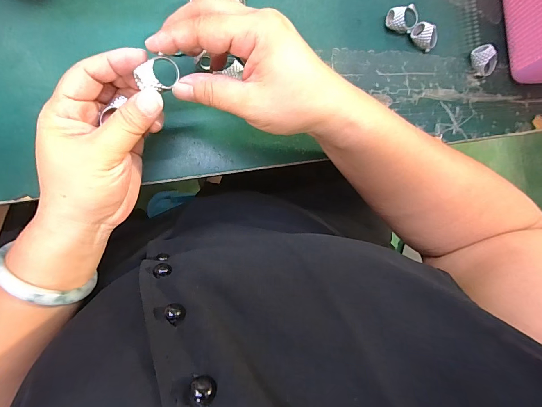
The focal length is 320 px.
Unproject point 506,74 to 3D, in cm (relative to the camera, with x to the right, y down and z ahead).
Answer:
(23.1, -12.9, 33.5)

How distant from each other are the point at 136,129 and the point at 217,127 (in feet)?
0.340

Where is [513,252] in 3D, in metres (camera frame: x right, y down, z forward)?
(0.165, 0.032, 0.243)

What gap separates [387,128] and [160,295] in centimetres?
18.2

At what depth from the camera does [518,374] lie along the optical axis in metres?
0.154

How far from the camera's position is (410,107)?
0.319 metres

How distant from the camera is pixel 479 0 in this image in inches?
13.07

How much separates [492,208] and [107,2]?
36.6 cm

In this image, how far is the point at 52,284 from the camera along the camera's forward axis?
0.202m

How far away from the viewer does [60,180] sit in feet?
0.591

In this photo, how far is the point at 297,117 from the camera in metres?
0.198

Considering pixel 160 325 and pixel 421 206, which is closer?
pixel 160 325

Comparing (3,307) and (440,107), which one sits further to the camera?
(440,107)

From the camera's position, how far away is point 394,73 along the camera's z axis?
0.316 m

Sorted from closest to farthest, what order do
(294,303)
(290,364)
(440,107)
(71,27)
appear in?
(290,364), (294,303), (71,27), (440,107)

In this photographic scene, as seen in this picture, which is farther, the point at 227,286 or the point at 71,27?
the point at 71,27

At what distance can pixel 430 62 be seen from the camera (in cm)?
32.4

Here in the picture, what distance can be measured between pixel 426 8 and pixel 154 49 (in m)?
0.276

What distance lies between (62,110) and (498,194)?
0.315m

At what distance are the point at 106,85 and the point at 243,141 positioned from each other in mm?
124

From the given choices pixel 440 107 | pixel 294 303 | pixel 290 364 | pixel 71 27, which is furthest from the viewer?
pixel 440 107

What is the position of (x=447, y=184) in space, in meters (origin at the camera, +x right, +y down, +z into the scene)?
(0.128, -0.015, 0.252)

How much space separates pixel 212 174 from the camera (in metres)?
0.284
